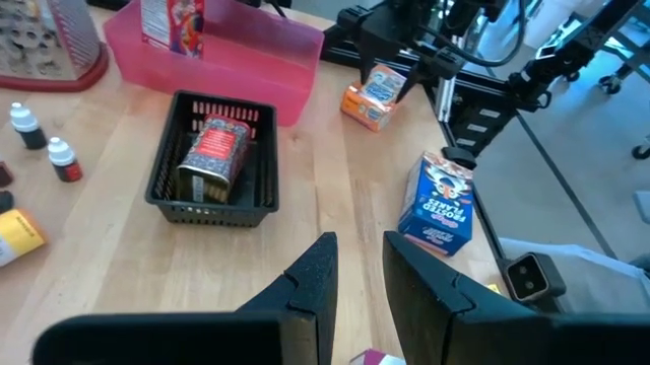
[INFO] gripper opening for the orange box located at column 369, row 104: 2.9 inches
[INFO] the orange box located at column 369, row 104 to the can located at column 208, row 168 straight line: 10.7 inches
